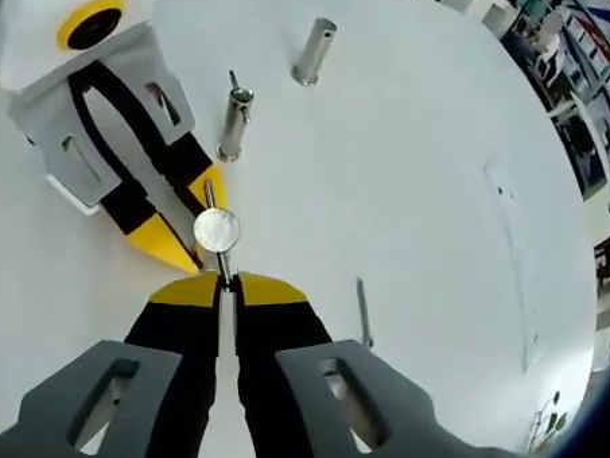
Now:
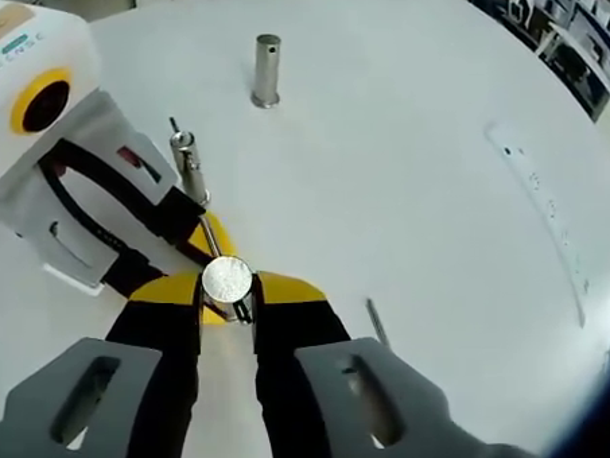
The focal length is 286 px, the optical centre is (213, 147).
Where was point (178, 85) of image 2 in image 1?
[224, 40]
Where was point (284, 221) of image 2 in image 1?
[303, 192]
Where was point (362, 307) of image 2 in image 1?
[353, 289]
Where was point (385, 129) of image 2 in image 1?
[403, 137]
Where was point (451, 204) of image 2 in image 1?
[443, 221]
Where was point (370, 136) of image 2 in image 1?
[390, 138]
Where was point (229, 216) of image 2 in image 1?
[255, 175]
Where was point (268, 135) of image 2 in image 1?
[302, 110]
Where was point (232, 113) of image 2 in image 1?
[272, 81]
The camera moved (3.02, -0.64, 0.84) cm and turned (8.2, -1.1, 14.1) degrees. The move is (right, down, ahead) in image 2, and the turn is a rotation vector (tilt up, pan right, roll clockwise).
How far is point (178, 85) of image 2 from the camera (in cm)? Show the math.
Same point in image 1: (224, 40)
Lens distortion: small
With the camera's turn undone = (224, 40) rotated by (-8.2, 1.1, -14.1) degrees = (208, 84)
Shift in x = 208 − 178 = 30 px
Pixels from centre = 208 − 213 = -5 px
Depth = (focal length × move right − pixels from centre × move ahead) ÷ shift = (286 × 3.02 − (-5) × 0.84) ÷ 30 = (863.72 − (-4.2)) ÷ 30 = 867.92 ÷ 30 = 28.9 cm
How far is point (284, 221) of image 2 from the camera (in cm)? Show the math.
Same point in image 1: (303, 192)
Lens distortion: small
With the camera's turn undone = (303, 192) rotated by (-8.2, 1.1, -14.1) degrees = (325, 210)
Shift in x = 325 − 284 = 41 px
Pixels from centre = 325 − 213 = 112 px
Depth = (focal length × move right − pixels from centre × move ahead) ÷ shift = (286 × 3.02 − 112 × 0.84) ÷ 41 = (863.72 − 94.08) ÷ 41 = 769.64 ÷ 41 = 18.8 cm
